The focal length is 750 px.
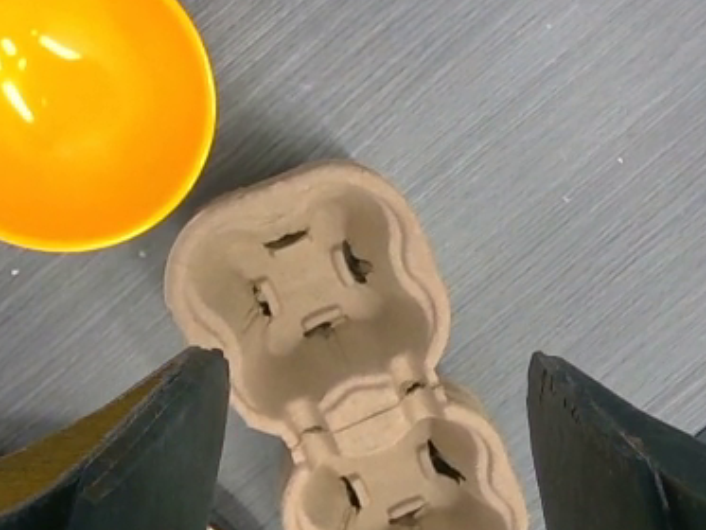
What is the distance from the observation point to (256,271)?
338mm

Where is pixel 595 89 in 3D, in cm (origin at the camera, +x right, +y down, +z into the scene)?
(12.1, -8.7, 36.4)

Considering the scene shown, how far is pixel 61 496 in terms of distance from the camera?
0.08 m

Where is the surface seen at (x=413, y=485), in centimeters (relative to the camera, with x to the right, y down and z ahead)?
(3.1, 11.1, 37.3)

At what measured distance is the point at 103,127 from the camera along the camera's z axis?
305mm

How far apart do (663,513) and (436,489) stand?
311 mm

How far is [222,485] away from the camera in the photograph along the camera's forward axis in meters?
0.39

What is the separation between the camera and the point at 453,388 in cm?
33.9

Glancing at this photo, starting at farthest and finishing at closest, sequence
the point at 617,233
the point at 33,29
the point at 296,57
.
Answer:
the point at 617,233 > the point at 296,57 > the point at 33,29

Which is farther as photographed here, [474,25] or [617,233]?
[617,233]

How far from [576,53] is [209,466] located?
29.4 centimetres

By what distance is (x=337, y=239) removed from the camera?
0.34 metres

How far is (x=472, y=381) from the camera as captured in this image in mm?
397

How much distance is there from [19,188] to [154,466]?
0.721 feet

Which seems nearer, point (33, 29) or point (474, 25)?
point (33, 29)

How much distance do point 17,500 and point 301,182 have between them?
221 mm

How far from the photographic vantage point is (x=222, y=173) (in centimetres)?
34.5

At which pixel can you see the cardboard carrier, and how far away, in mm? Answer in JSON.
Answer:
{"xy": [330, 309], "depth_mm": 345}
